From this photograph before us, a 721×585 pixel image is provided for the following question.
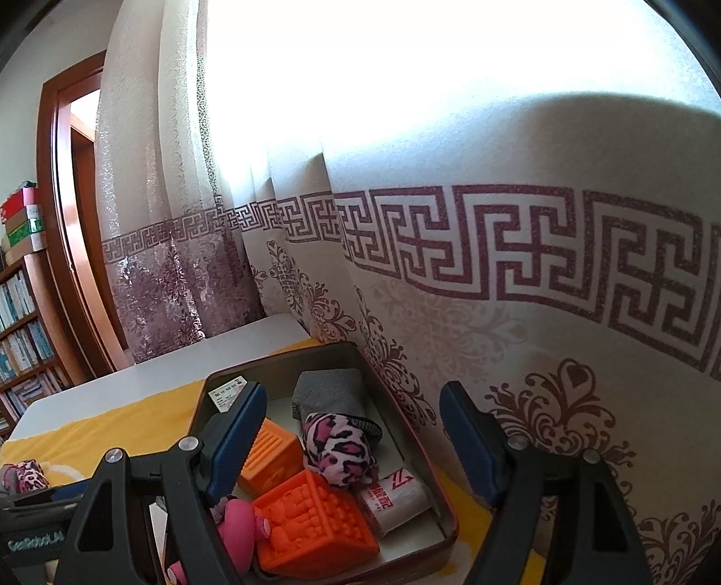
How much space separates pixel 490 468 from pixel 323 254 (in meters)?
0.246

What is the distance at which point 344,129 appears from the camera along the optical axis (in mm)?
142

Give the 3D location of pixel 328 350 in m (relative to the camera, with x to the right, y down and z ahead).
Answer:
(-0.036, 0.063, 0.306)

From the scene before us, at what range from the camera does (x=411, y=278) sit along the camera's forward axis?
138mm

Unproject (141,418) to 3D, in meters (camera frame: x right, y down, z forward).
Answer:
(-0.302, 0.170, 0.276)

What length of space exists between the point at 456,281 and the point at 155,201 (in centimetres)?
62.0

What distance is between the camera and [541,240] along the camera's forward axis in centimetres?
9.0

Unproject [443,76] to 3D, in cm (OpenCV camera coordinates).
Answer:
(3.3, -8.6, 8.5)

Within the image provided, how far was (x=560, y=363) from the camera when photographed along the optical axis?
98 mm

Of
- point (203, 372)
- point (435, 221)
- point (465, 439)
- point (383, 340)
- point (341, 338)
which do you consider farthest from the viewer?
point (203, 372)

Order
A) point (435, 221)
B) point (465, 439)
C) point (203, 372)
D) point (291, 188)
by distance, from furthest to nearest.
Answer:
1. point (203, 372)
2. point (291, 188)
3. point (435, 221)
4. point (465, 439)

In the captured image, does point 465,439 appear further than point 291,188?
No

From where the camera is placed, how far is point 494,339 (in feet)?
0.385

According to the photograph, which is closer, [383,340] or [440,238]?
[440,238]

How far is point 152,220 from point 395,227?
0.576m

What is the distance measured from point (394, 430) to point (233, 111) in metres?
0.536

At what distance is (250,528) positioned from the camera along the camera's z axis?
101 mm

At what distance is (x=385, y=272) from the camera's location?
0.160m

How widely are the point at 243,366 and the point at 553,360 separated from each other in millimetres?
289

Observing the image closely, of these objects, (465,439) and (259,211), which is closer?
(465,439)

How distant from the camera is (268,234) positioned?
0.438 meters

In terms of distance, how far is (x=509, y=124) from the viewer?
7.8 centimetres

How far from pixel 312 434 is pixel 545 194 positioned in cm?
18.1
